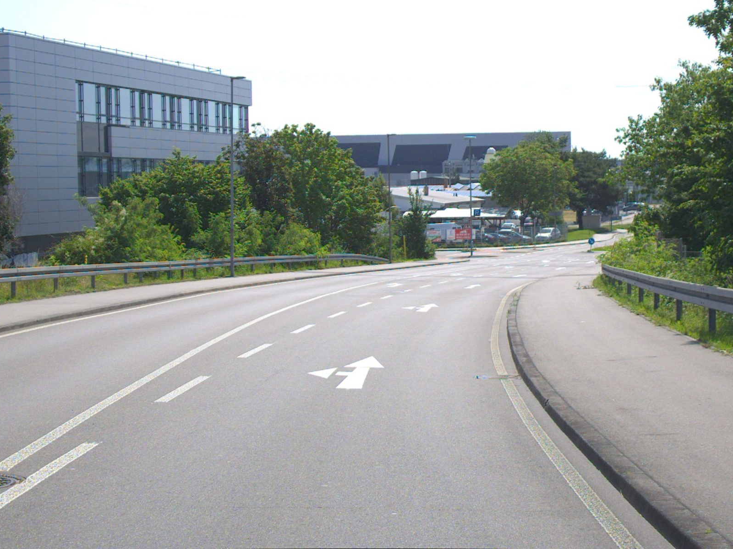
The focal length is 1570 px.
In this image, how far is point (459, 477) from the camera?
10.2 meters

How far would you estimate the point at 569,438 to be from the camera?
12296 mm

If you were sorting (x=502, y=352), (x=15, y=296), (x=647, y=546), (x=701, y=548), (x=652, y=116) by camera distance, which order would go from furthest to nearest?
(x=652, y=116) > (x=15, y=296) > (x=502, y=352) > (x=647, y=546) > (x=701, y=548)

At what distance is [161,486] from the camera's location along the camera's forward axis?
9.78 metres

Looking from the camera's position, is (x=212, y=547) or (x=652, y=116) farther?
(x=652, y=116)

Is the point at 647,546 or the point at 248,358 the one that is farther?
the point at 248,358

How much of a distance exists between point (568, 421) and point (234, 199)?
58519 mm

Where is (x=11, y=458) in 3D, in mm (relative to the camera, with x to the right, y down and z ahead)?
(-2423, 1248, 10712)

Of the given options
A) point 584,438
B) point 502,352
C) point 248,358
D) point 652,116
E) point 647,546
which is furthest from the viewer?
point 652,116

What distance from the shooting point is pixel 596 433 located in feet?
38.9

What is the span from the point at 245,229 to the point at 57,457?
59.3 m

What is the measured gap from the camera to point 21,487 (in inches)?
379

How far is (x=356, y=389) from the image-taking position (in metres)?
16.2

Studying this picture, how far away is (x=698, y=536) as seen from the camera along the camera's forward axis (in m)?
7.71

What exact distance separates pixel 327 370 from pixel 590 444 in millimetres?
7216

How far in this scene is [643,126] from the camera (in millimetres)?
67714

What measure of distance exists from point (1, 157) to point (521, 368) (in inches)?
1105

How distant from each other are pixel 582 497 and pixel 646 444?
1.70 m

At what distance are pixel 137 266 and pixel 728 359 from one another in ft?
106

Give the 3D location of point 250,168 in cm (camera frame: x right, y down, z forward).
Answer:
(-528, -481, 7134)

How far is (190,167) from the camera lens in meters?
69.7

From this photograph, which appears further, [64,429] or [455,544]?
[64,429]

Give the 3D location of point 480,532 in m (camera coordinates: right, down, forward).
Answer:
(0.60, 1.35, 8.28)
